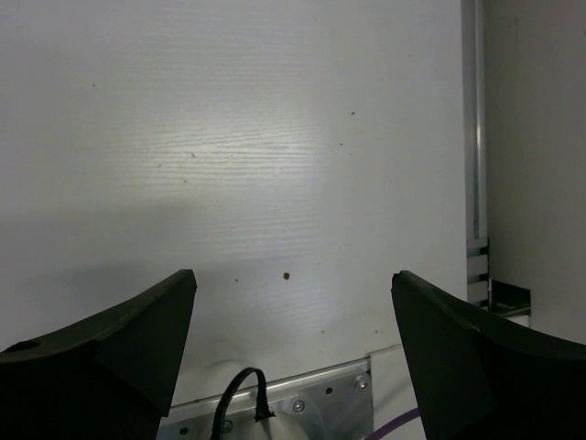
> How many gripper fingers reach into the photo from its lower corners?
Two gripper fingers reach into the photo.
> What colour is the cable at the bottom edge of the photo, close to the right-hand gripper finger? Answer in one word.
Purple
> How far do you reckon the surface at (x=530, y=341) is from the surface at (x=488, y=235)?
0.368 m
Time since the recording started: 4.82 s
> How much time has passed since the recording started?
4.82 seconds have passed since the recording started.
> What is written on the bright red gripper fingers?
The gripper fingers are black rather than red, and no writing can be seen on them.
